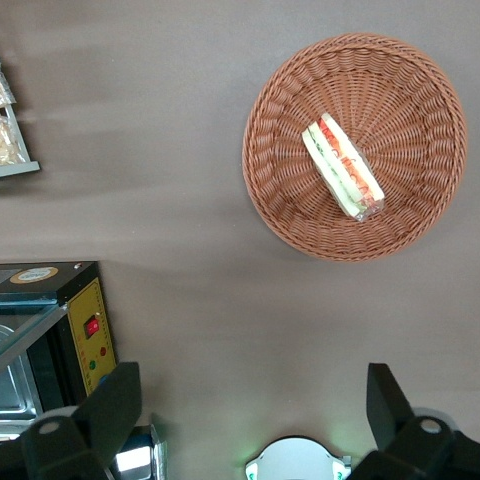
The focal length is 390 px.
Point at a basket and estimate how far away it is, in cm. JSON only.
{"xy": [393, 100], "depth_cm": 52.4}
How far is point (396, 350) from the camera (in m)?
0.662
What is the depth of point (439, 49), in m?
0.517
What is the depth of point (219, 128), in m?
0.552
